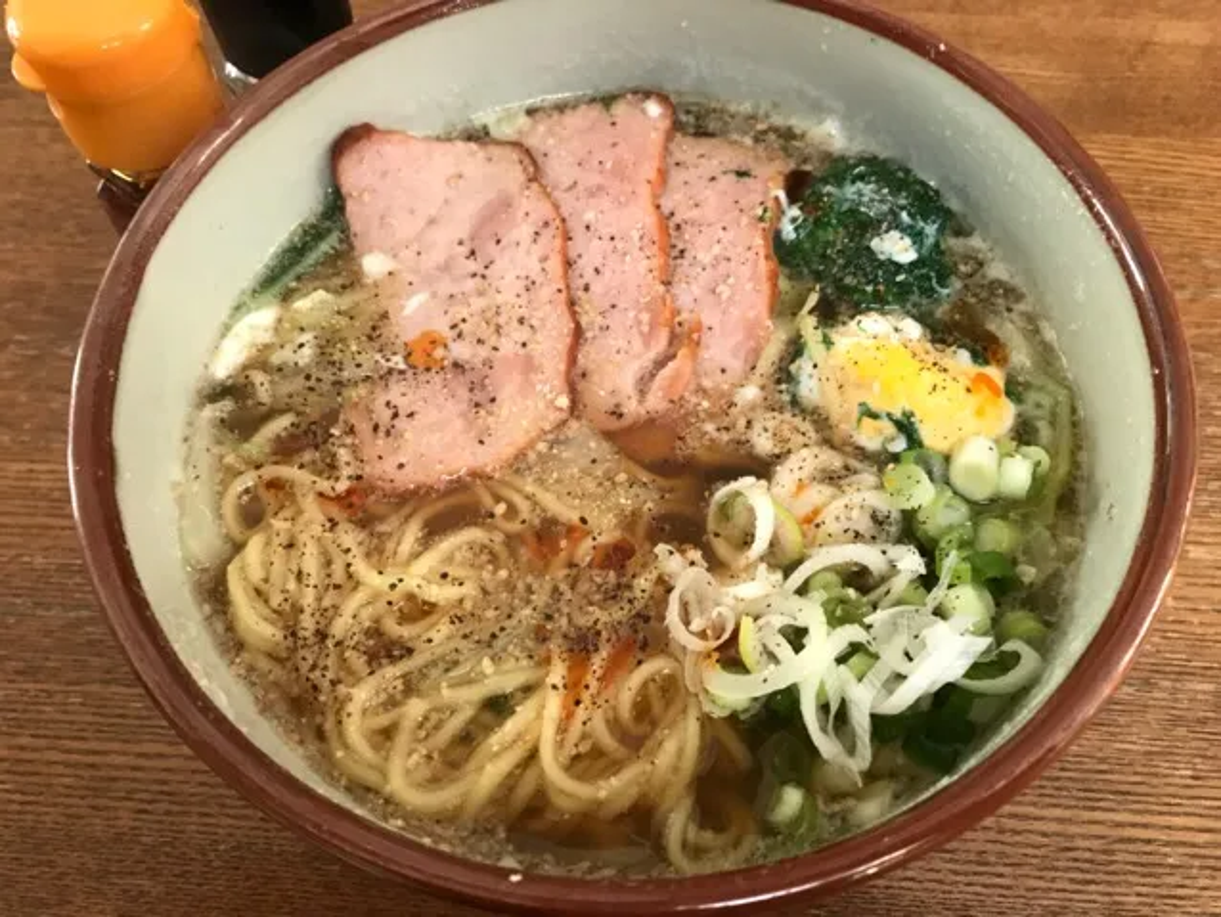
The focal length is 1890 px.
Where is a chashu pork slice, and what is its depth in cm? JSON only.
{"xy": [458, 305], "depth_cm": 36.0}
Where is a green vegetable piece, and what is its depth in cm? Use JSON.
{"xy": [871, 236], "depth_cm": 35.8}
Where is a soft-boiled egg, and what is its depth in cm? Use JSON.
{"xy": [896, 385], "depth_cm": 33.6}
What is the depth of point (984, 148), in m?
0.350
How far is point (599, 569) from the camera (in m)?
0.332
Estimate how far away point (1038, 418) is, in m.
0.341
